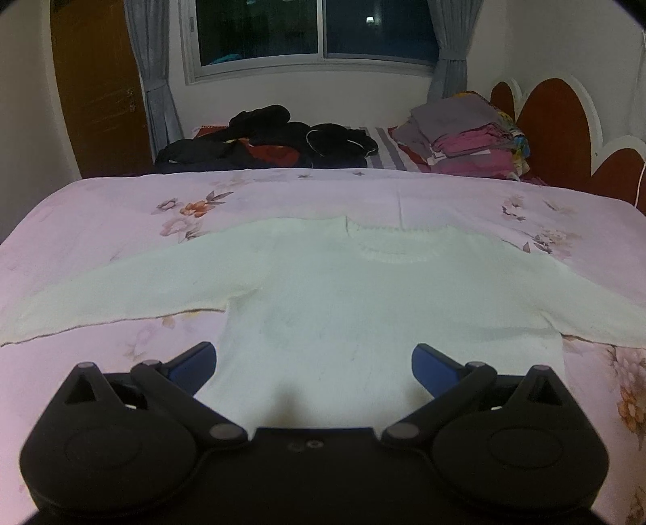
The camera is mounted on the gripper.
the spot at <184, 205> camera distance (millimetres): 468
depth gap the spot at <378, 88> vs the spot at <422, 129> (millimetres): 240
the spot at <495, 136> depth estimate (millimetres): 1130
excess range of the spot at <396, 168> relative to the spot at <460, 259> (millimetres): 866
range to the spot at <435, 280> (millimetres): 336
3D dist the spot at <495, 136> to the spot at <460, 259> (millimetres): 1197
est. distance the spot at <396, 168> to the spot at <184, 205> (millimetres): 1014
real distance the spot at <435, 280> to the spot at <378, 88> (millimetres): 1770
